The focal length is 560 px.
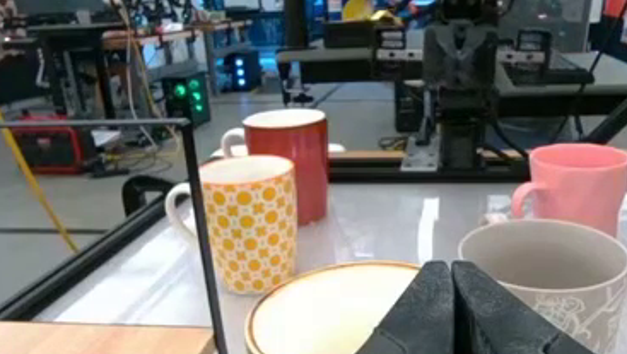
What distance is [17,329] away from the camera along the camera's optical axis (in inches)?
15.45

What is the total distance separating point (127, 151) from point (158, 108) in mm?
454

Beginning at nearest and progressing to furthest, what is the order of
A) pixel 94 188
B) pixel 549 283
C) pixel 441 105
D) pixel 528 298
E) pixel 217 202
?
1. pixel 528 298
2. pixel 549 283
3. pixel 217 202
4. pixel 441 105
5. pixel 94 188

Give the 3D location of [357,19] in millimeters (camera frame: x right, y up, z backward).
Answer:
(96, 324, -1156)

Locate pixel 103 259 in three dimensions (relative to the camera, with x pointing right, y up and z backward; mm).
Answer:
(-214, -86, -608)

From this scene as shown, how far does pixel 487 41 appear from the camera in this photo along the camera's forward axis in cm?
54.5

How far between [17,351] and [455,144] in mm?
551

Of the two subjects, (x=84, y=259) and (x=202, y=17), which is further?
(x=202, y=17)

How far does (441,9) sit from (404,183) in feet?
0.850

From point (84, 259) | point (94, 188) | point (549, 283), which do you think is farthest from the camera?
point (94, 188)

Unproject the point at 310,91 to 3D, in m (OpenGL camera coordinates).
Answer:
(-0.002, 0.181, -1.204)

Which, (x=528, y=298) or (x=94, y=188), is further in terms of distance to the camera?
(x=94, y=188)

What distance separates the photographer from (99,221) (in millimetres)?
3089

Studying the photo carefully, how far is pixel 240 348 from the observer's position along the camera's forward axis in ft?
1.393

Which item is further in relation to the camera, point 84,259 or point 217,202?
point 84,259

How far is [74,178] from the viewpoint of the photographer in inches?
152.71

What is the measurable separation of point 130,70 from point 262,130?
3.541 m

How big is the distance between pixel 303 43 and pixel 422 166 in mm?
524

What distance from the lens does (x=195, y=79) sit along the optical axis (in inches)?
176.12

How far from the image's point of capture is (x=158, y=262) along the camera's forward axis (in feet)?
1.934

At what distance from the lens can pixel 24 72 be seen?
4.304 metres

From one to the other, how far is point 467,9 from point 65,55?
12.098 ft

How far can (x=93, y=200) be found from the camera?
3399 mm
